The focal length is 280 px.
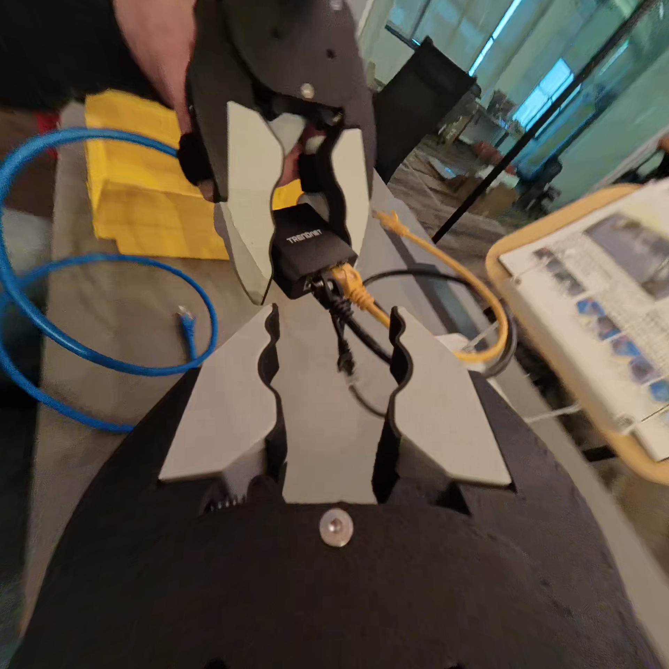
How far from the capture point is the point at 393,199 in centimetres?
83.4

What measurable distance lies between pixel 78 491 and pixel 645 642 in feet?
2.279

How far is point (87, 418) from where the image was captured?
223mm

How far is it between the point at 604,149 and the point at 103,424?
6444 mm

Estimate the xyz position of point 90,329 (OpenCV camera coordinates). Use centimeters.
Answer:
(-23.4, -0.5, 27.0)

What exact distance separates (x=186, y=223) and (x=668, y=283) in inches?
22.67

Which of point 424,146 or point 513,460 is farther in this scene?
point 424,146

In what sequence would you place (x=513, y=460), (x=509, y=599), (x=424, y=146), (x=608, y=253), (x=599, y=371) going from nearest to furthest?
(x=509, y=599)
(x=513, y=460)
(x=599, y=371)
(x=608, y=253)
(x=424, y=146)

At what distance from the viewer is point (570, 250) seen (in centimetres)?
38.2

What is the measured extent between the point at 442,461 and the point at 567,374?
37.4 centimetres

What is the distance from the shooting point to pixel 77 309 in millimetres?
274

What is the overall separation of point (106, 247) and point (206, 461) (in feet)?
1.228

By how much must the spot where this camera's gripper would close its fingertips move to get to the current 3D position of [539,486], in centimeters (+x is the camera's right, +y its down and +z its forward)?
(4.3, 4.7, -9.3)

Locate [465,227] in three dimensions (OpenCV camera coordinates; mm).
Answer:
(1524, -1244, 3260)

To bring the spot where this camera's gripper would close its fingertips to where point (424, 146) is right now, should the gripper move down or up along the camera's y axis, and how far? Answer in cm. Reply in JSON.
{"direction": "up", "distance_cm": 299.3}

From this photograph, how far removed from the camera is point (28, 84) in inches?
6.91

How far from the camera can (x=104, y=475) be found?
0.200 ft

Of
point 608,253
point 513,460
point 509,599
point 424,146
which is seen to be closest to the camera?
point 509,599

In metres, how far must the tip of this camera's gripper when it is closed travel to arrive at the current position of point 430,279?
0.564

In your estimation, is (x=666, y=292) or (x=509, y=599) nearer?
(x=509, y=599)

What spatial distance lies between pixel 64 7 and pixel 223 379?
0.227 meters

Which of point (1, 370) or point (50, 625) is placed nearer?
point (50, 625)

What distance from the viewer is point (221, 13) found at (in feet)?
0.365

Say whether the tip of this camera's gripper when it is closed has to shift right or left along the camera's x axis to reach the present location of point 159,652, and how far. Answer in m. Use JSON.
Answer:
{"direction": "left", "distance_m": 0.024}

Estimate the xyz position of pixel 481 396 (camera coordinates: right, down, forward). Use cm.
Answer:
(4.3, 1.8, 8.2)

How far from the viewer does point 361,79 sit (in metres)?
0.157

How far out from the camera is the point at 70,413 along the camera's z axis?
21.8cm
